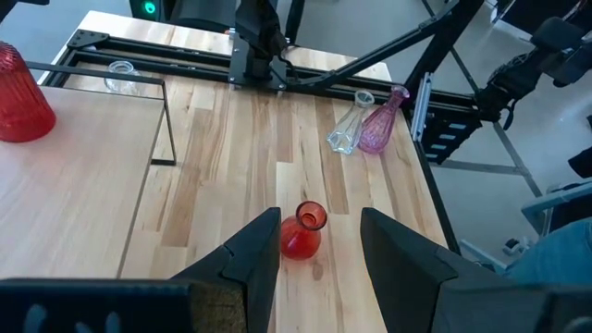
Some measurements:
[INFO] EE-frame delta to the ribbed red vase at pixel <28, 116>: 0.30 m left, then 0.00 m up, then 0.22 m forward.
